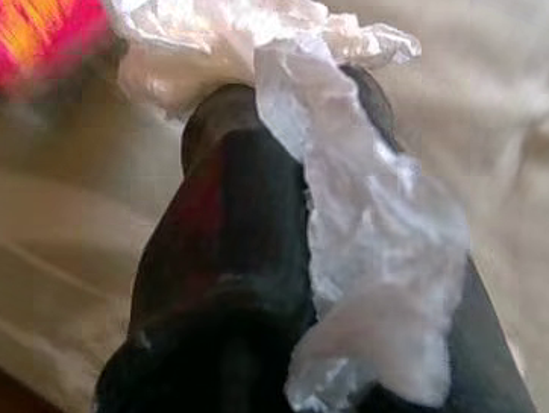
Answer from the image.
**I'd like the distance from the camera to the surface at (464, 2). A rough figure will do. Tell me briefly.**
About 16 centimetres.

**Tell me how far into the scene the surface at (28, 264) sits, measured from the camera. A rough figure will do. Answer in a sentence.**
I'd say 16 centimetres.

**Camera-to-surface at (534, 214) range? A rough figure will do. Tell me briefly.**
About 18 centimetres from the camera.

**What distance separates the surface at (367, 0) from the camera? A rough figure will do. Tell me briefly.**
Roughly 15 centimetres from the viewpoint.

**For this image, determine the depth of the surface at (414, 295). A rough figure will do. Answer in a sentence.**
It's roughly 7 centimetres from the lens.

